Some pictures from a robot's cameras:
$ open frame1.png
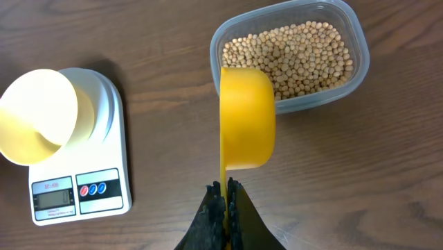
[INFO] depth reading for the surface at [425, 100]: 10.7 in.
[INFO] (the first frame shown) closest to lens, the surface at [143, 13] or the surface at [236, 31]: The surface at [236, 31].
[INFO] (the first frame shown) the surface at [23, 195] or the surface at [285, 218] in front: The surface at [285, 218].
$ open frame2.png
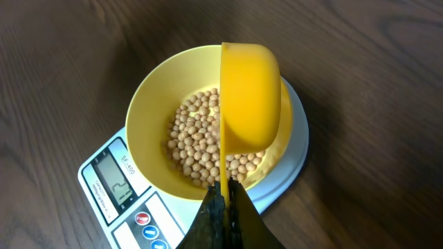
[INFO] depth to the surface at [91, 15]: 14.2 in.
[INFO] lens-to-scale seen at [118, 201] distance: 8.3 in.
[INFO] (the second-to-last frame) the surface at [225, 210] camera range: 3.1 in.
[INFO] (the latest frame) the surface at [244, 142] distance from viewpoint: 4.3 in.
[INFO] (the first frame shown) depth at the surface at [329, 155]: 11.0 in.
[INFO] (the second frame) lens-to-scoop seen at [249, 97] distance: 4.1 in.
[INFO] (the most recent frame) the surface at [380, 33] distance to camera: 10.3 in.
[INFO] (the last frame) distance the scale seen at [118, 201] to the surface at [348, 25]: 12.8 in.
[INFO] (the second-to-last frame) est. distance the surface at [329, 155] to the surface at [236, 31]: 7.5 in.
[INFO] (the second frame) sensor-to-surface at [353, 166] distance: 8.2 in.
